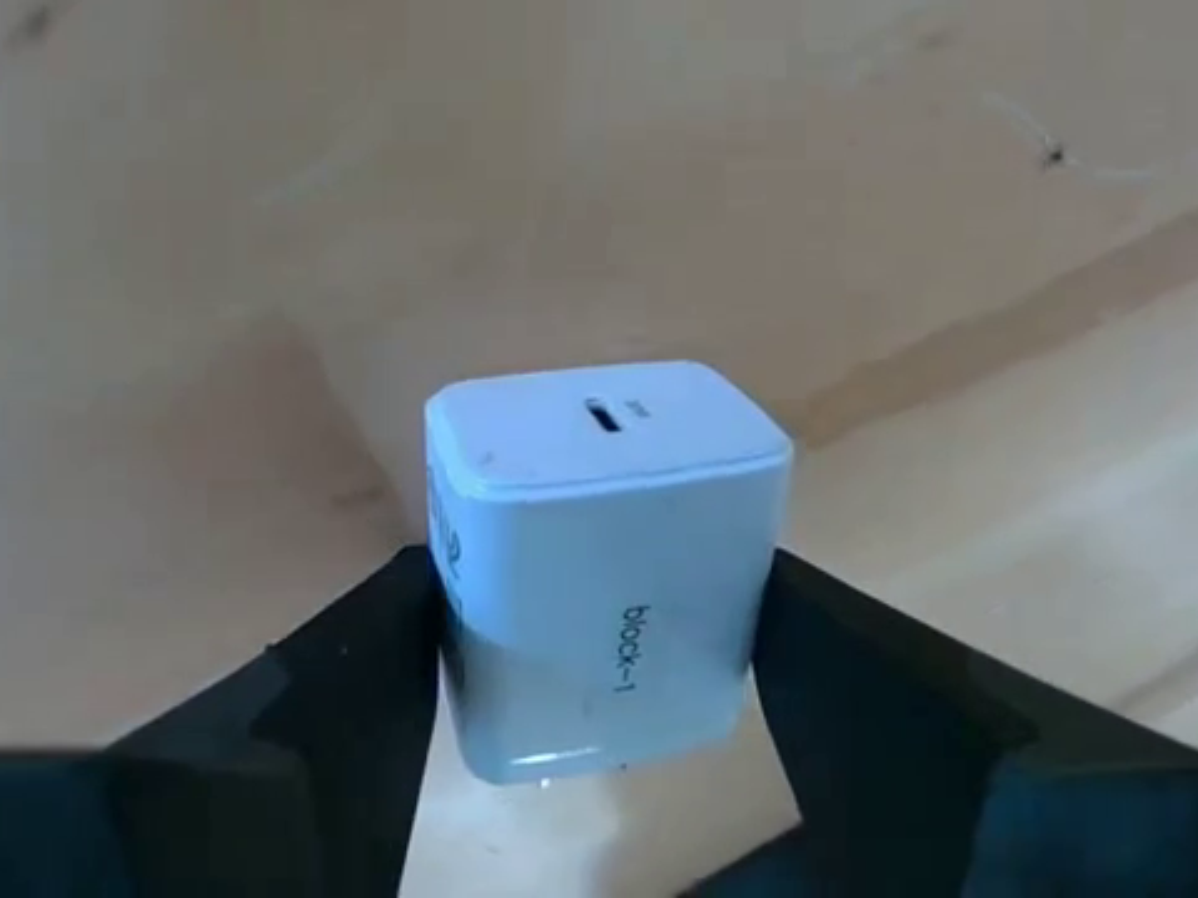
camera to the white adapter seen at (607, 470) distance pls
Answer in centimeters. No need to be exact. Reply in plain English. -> The estimated depth of the white adapter seen at (607, 470) from the camera is 8 centimeters.
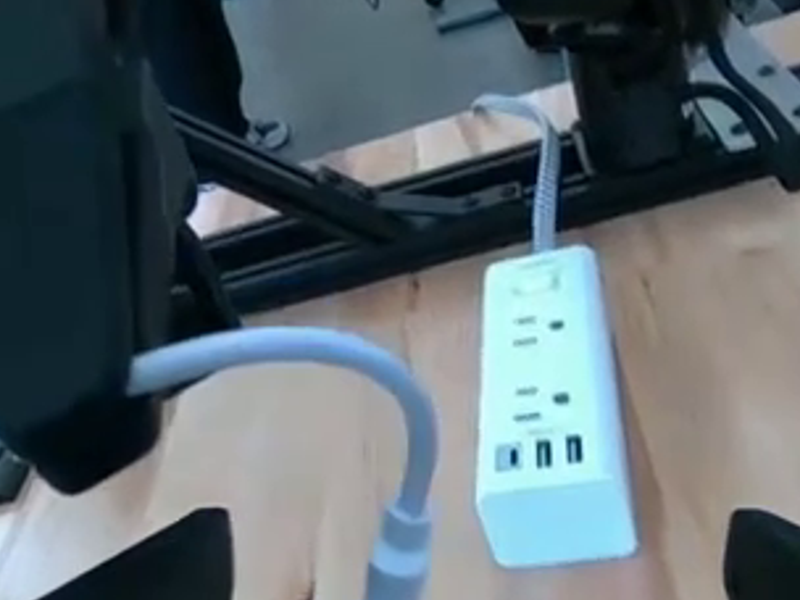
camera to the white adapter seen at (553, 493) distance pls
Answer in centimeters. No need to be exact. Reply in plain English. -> The estimated depth of the white adapter seen at (553, 493) from the camera is 27 centimeters.
